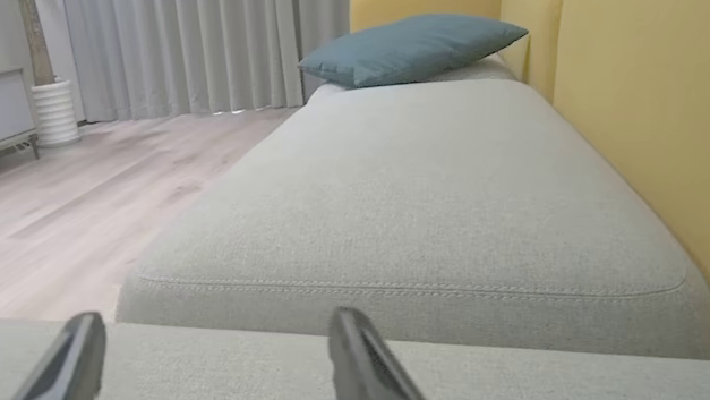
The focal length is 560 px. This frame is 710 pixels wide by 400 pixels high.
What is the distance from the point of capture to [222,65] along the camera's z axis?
3767mm

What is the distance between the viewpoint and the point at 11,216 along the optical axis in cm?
187.9

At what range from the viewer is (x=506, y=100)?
119.2 cm

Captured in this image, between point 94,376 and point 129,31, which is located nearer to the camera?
point 94,376

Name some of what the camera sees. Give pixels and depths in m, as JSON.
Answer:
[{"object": "teal pillow", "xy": [409, 48], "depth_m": 1.610}]

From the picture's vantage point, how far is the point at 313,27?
3.685 metres

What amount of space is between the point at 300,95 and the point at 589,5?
2.743 m

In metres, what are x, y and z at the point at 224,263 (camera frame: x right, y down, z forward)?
(-0.129, 0.062, 0.549)

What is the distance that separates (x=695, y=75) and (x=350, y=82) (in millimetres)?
1059

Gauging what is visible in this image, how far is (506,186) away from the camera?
66.1cm

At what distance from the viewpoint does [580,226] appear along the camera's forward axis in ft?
1.889

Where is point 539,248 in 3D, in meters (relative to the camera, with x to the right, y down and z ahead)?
(0.155, 0.045, 0.535)

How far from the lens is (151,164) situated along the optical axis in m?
2.512

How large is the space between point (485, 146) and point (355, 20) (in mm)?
2157

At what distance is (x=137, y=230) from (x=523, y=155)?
1.258 m

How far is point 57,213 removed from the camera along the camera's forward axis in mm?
1898

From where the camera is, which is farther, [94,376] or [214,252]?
[214,252]
